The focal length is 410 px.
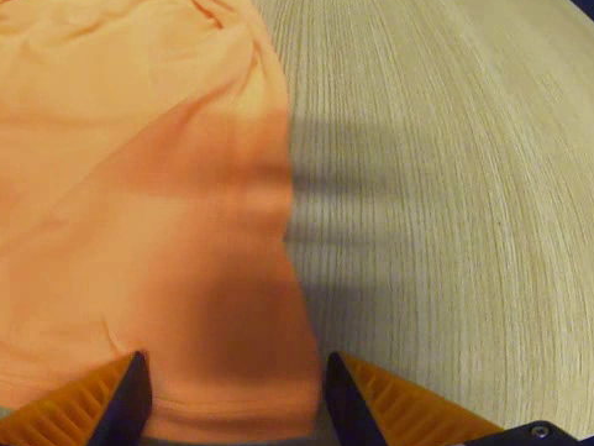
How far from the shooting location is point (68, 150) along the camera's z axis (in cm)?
17.6

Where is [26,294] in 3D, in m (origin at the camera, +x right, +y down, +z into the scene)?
(-0.114, 0.037, 0.139)

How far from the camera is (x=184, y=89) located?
20.5 cm

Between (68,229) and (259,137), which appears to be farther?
(259,137)

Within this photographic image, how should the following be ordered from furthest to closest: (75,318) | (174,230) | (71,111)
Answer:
(71,111)
(174,230)
(75,318)

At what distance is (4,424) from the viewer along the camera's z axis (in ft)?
0.253

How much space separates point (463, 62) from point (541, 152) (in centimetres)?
9.9

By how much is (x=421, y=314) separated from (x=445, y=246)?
0.131 feet

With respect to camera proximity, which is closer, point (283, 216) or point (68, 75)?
point (283, 216)

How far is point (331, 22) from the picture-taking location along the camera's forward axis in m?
0.268

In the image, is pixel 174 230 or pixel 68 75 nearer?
pixel 174 230

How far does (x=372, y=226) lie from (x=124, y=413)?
135 millimetres

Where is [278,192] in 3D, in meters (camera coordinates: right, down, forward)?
(-0.008, -0.016, 0.184)

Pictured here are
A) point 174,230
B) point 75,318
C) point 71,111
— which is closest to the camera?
point 75,318

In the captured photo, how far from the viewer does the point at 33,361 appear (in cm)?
12.6

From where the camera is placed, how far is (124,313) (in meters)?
0.143

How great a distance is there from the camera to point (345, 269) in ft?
0.558

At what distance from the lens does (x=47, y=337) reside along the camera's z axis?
0.132m

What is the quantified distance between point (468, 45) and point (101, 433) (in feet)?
1.181

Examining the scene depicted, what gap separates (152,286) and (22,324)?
6.1 centimetres

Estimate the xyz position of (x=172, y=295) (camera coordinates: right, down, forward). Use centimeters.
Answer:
(-4.9, 3.4, 15.1)

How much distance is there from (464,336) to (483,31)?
30.2 centimetres

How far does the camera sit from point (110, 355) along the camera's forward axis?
0.441 feet
